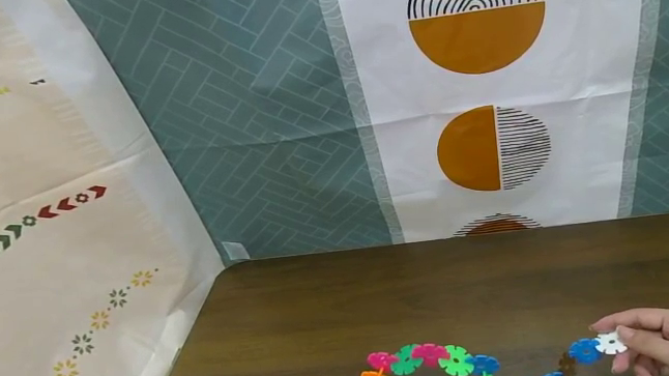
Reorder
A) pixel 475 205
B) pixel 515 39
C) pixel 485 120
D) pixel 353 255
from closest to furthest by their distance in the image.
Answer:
pixel 515 39 < pixel 485 120 < pixel 475 205 < pixel 353 255

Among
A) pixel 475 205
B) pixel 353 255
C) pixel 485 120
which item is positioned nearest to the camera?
pixel 485 120

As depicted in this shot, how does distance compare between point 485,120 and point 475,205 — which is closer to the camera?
point 485,120

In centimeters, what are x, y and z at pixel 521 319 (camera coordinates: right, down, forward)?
(23.6, 18.8, 58.6)

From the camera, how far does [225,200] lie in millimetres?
747

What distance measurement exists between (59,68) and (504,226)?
0.588m

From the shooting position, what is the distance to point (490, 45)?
553mm

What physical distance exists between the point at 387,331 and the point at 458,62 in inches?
15.43

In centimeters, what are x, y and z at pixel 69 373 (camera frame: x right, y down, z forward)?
(-28.9, 23.1, 61.1)

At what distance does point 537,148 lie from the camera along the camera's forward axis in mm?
620

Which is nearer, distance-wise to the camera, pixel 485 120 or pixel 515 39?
pixel 515 39

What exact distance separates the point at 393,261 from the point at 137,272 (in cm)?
35.1

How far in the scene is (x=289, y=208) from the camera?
74.0cm

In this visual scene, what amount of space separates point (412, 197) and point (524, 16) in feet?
0.987

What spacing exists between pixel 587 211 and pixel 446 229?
215 millimetres

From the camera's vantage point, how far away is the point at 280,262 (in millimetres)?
821

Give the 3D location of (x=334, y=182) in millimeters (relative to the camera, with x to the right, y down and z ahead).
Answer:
(2, -8, 697)

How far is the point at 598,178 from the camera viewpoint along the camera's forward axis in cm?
63.0

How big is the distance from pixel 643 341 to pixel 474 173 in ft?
1.095

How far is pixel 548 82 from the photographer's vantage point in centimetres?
56.2

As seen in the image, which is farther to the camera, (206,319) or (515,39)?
(206,319)

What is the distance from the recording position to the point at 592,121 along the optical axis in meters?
0.583

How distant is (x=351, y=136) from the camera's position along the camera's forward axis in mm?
645
